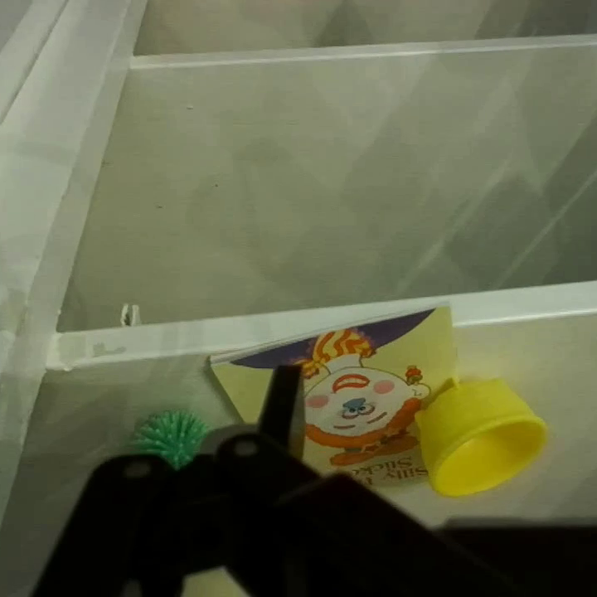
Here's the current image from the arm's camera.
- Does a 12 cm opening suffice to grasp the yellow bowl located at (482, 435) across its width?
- yep
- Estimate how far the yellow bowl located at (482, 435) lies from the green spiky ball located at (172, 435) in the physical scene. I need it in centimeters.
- It's about 13.9 cm.
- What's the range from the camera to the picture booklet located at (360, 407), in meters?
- It's 0.292 m away.
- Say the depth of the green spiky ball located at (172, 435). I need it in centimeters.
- 26.1 cm, roughly.
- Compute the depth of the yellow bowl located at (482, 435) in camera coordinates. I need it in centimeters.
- It's roughly 28.3 cm from the lens.
